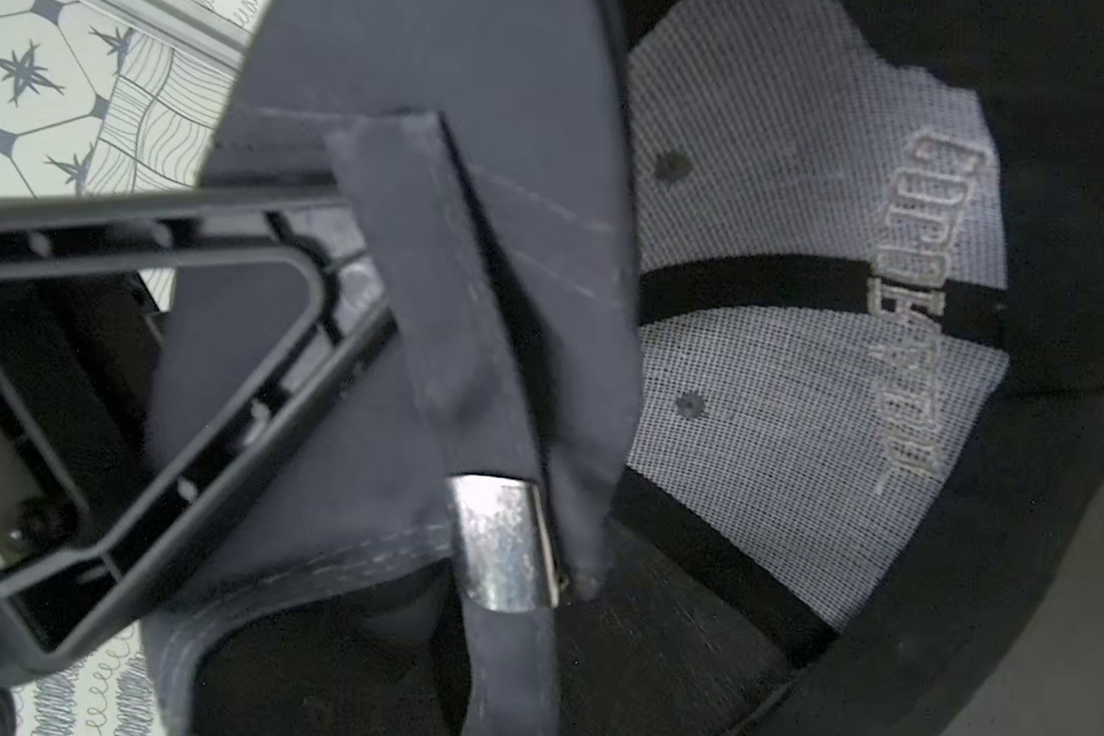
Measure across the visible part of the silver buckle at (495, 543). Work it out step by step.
Real size ≈ 1.3 cm
Edge pixels: (458, 547), (546, 539)
Apparent size = sqrt((546 - 458)^2 + (547 - 539)^2) = 88 px
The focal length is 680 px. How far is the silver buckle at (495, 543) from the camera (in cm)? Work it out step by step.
Depth = focal length * real size / apparent size = 680 * 1.3 / 88 = 10.0 cm
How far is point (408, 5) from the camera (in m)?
0.07
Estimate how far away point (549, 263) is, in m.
0.08
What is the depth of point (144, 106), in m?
0.61
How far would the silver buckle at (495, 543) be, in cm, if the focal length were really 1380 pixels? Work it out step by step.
Depth = focal length * real size / apparent size = 1380 * 1.3 / 88 = 20.4 cm
